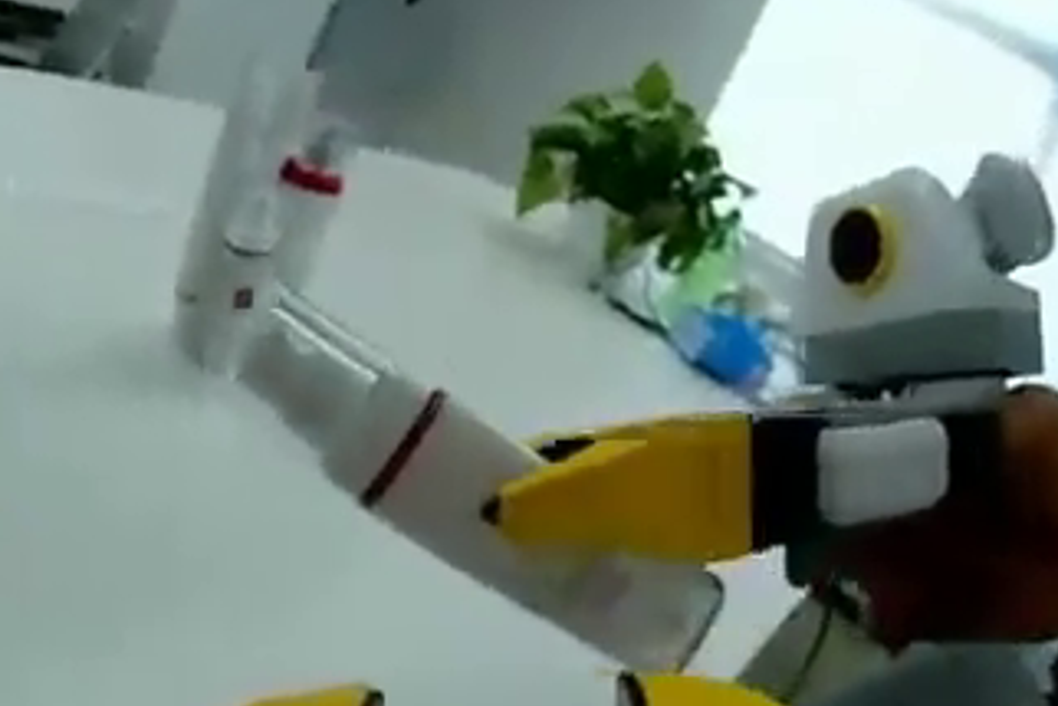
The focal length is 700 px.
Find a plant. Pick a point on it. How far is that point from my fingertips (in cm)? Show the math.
Where the fingertips would meet: at (488, 630), depth ~ 12.4 cm
Plant: at (632, 149), depth ~ 108.9 cm
Forward = object depth - fingertip depth = 108.9 - 12.4 = 96.5 cm
Right of the fingertips ~ 21.5 cm
Down from the fingertips ~ -39.6 cm
Straight-line distance = sqrt(forward**2 + right**2 + down**2) = sqrt(96.5**2 + 21.5**2 + (-39.6)**2) = 106.5 cm
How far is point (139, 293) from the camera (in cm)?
44.6
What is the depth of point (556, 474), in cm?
12.3
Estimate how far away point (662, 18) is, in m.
2.552
